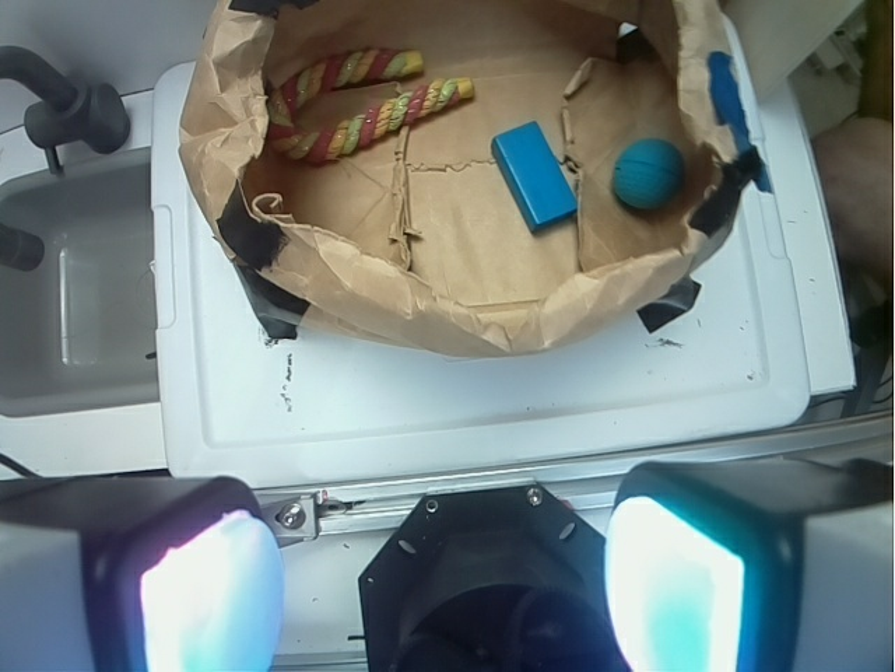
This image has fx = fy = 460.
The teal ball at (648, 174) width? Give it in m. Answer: 0.038 metres
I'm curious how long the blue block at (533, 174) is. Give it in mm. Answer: 65 millimetres
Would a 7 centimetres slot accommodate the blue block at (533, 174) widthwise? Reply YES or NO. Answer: YES
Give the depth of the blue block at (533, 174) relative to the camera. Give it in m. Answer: 0.273 metres
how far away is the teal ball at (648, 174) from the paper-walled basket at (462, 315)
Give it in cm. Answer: 17.2 centimetres
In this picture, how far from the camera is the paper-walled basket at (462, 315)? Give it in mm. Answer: 156 millimetres
